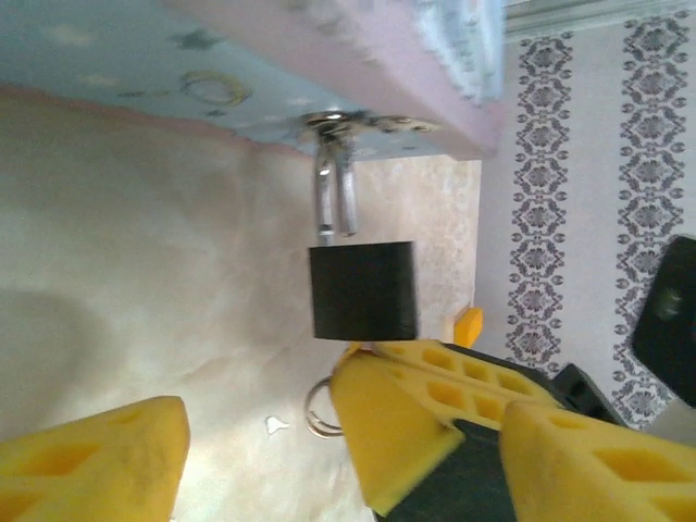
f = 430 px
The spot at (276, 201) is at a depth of 6.6 inches.
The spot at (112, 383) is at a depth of 4.2 inches.
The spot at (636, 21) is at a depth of 22.9 inches.
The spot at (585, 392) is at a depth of 5.9 inches.
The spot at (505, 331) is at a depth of 24.1 inches.
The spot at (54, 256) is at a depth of 3.7 inches.
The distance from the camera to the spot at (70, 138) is 3.8 inches.
